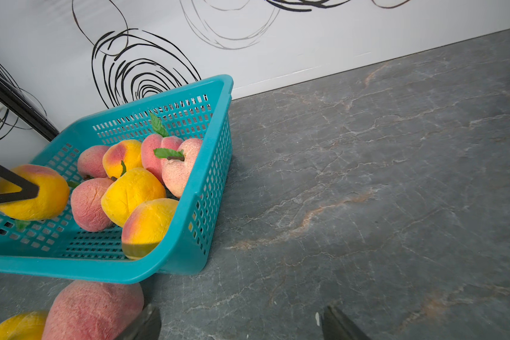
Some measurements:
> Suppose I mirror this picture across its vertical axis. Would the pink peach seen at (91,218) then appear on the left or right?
right
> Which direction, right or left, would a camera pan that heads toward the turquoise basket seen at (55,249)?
left
